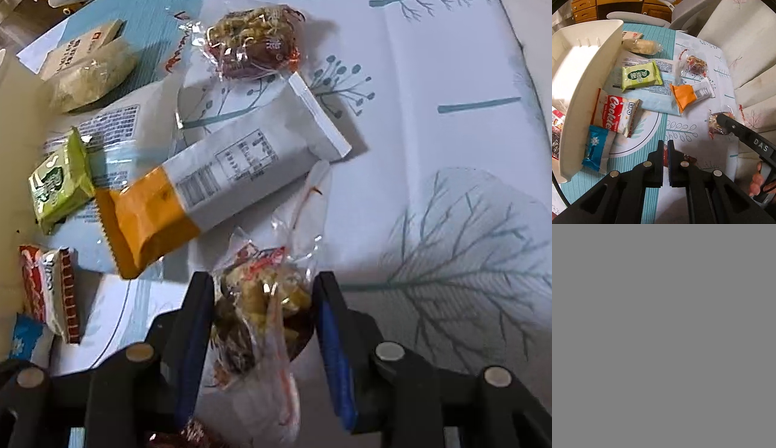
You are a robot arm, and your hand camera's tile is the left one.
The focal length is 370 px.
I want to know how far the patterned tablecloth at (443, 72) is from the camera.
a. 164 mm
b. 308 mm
a

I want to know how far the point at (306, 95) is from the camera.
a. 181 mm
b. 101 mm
a

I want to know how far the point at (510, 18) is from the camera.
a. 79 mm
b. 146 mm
b

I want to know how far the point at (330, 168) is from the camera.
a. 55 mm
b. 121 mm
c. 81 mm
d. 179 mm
d

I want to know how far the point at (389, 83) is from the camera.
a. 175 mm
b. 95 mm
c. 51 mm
a

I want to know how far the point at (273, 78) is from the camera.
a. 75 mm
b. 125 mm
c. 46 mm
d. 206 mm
d

